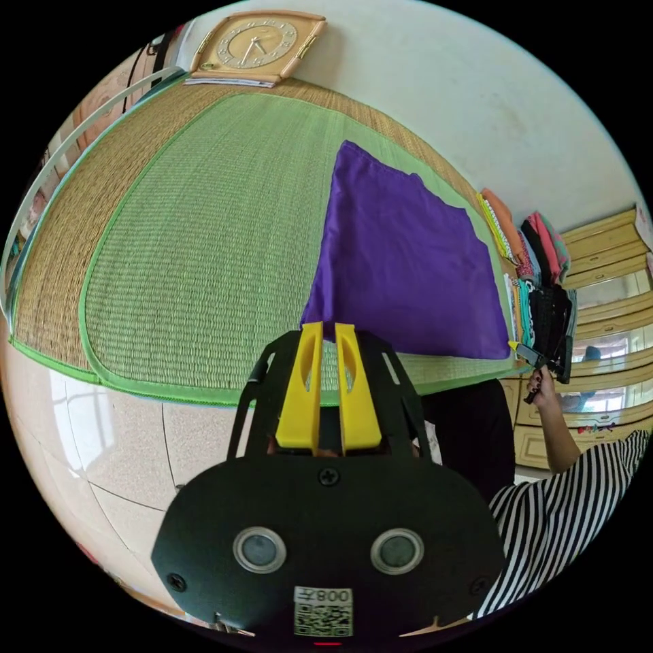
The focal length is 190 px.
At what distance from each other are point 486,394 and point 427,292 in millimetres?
325

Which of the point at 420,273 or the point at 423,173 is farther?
the point at 423,173

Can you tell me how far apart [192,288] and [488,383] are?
2.053ft

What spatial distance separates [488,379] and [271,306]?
1.748ft

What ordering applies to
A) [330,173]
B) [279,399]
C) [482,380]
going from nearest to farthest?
[279,399], [330,173], [482,380]

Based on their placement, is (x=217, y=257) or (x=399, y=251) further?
(x=399, y=251)

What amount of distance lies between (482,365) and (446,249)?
0.288 metres

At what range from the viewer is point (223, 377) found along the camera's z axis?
164 millimetres

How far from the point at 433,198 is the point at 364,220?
284 millimetres

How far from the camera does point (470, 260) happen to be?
39.7cm

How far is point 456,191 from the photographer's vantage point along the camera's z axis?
517 millimetres

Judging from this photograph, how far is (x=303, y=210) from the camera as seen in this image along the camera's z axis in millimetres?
233

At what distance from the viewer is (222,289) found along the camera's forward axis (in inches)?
6.94

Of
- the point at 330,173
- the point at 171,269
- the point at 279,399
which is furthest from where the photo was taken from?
the point at 330,173

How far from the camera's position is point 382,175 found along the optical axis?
0.990 feet

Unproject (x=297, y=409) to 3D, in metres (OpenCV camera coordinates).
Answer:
(-0.012, 0.030, 0.072)

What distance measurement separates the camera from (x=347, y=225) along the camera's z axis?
0.246 m

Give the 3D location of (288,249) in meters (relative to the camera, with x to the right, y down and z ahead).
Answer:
(-0.049, -0.099, 0.214)

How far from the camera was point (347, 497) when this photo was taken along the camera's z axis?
4.1 centimetres

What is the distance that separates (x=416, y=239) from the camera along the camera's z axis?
308 millimetres

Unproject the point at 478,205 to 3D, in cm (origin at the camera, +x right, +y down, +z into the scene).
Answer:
(72.6, -61.2, 62.7)

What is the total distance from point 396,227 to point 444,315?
0.581 ft
